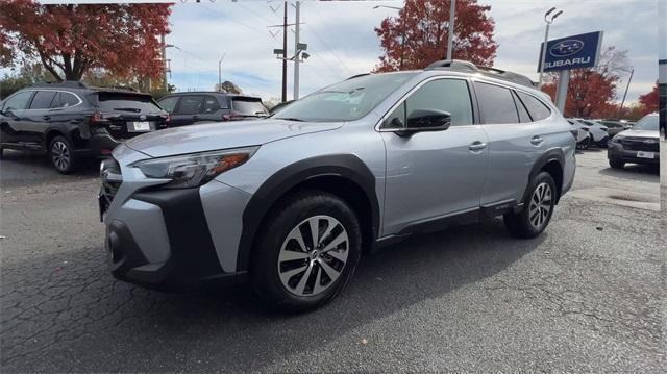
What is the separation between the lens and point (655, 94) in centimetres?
3853

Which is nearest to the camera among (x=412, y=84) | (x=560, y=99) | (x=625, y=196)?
(x=412, y=84)

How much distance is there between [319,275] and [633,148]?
38.4 feet

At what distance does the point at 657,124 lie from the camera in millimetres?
11633

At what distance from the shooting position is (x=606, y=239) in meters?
4.54

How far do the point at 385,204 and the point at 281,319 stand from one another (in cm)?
104

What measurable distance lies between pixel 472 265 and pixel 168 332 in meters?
2.52

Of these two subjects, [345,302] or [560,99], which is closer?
[345,302]

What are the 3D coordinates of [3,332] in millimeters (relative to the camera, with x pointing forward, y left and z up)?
(2387, 1927, -852)

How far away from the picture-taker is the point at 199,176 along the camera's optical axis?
2.19 metres

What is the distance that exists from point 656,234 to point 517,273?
104 inches

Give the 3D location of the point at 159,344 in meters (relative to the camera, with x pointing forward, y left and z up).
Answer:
(2.30, 0.98, -0.88)

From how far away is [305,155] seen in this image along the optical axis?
2.49 meters

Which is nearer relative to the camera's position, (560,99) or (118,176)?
(118,176)

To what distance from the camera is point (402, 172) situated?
292 centimetres

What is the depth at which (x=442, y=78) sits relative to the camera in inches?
136

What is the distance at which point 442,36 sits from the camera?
21.3m

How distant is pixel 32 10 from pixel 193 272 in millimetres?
13535

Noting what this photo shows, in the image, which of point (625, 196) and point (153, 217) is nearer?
point (153, 217)

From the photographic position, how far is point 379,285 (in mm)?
3127

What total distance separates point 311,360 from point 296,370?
0.11 meters

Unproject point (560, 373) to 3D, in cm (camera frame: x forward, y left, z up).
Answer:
(218, -121, -100)

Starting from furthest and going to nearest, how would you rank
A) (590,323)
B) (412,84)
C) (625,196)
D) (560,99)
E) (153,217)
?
1. (560,99)
2. (625,196)
3. (412,84)
4. (590,323)
5. (153,217)
